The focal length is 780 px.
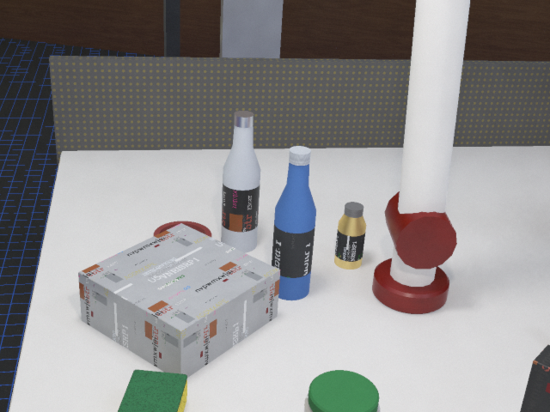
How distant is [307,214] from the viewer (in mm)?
1102

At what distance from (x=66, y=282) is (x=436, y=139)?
1.909 ft

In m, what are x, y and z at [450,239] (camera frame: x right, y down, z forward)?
(0.249, 0.048, 1.099)

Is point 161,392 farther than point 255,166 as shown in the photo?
No

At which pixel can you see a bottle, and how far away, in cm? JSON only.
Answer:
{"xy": [241, 188], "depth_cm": 122.2}

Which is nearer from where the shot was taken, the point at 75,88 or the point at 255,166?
the point at 255,166

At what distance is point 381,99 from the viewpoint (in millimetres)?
1659

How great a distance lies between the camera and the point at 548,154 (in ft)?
5.67

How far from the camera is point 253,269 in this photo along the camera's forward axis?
1.08m

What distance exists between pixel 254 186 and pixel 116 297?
1.034ft

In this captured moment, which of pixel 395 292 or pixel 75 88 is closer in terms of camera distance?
pixel 395 292

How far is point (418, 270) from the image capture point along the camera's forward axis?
3.730 ft

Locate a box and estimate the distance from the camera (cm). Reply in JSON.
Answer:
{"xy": [179, 298], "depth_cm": 101.0}

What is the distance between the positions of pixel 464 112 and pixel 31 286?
1306mm

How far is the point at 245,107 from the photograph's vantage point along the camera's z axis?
161.9 cm

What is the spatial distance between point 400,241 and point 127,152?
72.4cm

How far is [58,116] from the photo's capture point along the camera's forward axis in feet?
5.13

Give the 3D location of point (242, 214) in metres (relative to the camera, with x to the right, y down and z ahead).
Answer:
(-0.051, 0.013, 1.243)

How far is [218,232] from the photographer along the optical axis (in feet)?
4.38
